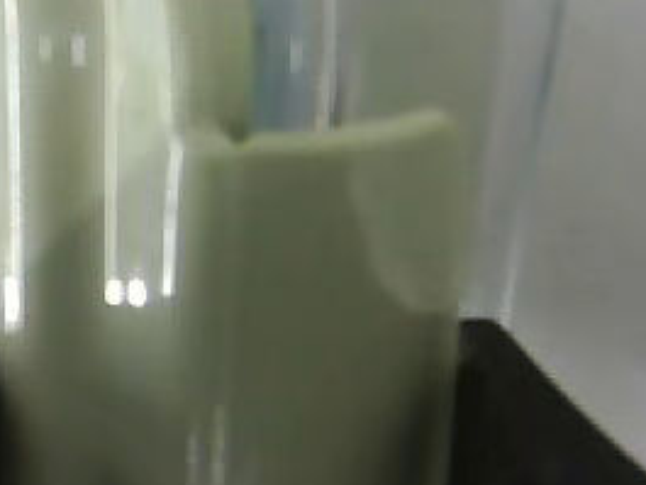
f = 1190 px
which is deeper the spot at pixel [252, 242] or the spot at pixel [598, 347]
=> The spot at pixel [598, 347] is the more distant one.
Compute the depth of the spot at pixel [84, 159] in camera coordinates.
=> Somewhere near 9.0 cm.
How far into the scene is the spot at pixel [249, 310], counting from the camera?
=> Roughly 8.6 cm.
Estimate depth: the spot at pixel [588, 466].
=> Approximately 9.2 cm.
